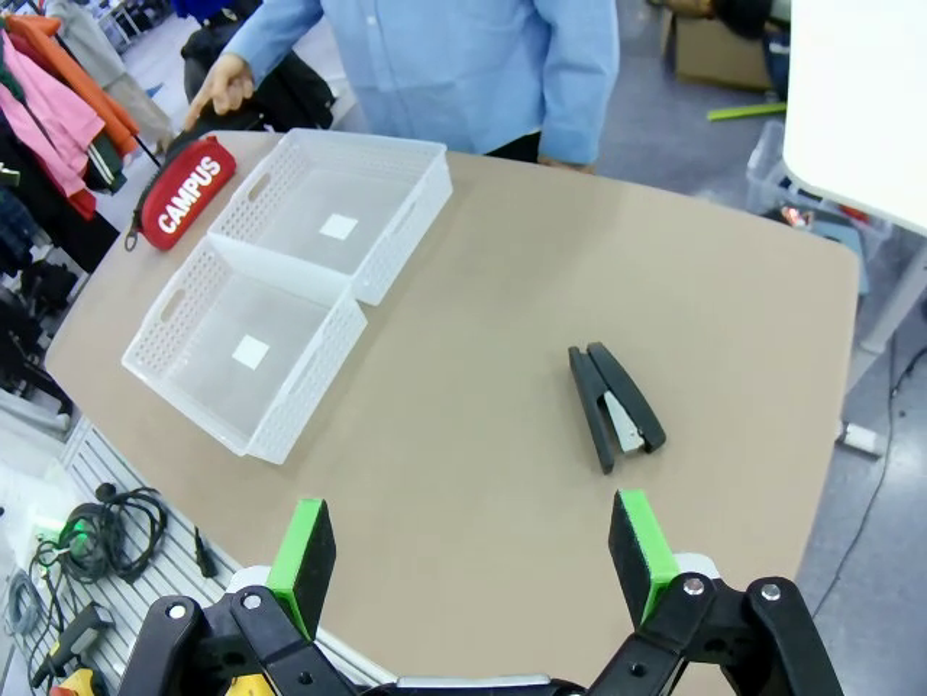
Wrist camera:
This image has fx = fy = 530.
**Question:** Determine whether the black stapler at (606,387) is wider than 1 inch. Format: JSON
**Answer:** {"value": true}

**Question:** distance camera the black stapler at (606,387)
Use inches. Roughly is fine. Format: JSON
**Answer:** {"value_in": 18}

